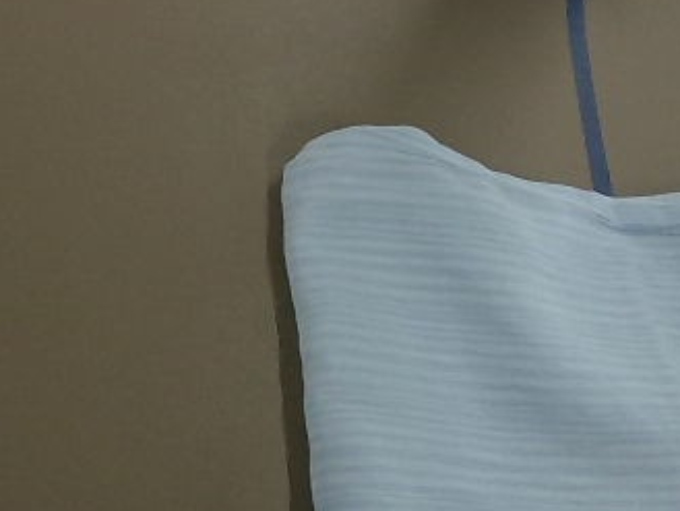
What's the depth of the spot at pixel (364, 321) in this frame?
[A] 35.4cm
[B] 74.5cm
[A]
Range to the spot at pixel (300, 164)?
[A] 36.9cm
[B] 24.5cm
[C] 84.1cm
[D] 55.7cm
[A]
camera to the spot at pixel (27, 40) distance pls
[A] 34.2cm
[B] 58.6cm
[C] 20.0cm
[D] 11.7cm
[A]
From where the camera sits, does the spot at pixel (294, 423) lie nearer than the spot at pixel (523, 191)?
[A] Yes
[B] No
[A]
What's the distance to the spot at pixel (308, 294) from the camera position?
[A] 22.5cm
[B] 34.9cm
[C] 14.6cm
[D] 53.9cm
[B]
What is the depth value of the spot at pixel (354, 323)?
[A] 23.6cm
[B] 77.9cm
[C] 35.2cm
[D] 52.4cm
[C]
